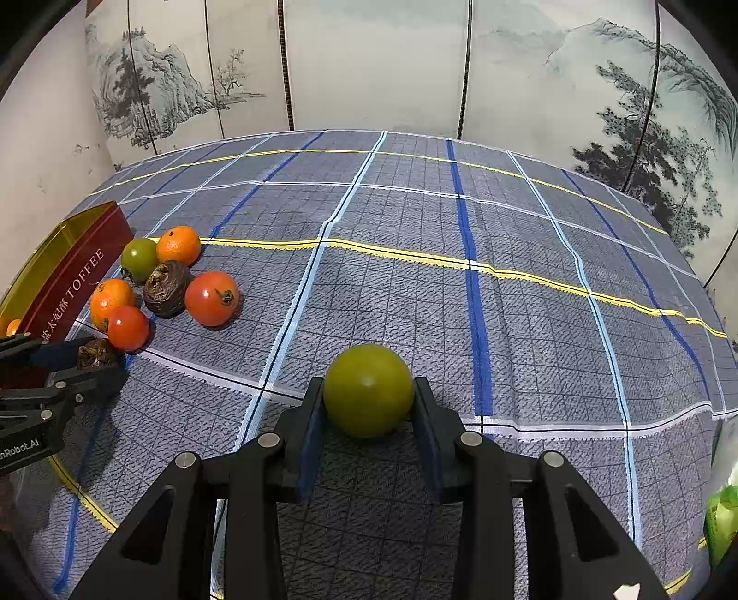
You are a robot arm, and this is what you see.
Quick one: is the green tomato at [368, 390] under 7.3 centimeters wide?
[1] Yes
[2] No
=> 1
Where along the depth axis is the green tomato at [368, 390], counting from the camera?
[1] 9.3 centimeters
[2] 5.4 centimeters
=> 1
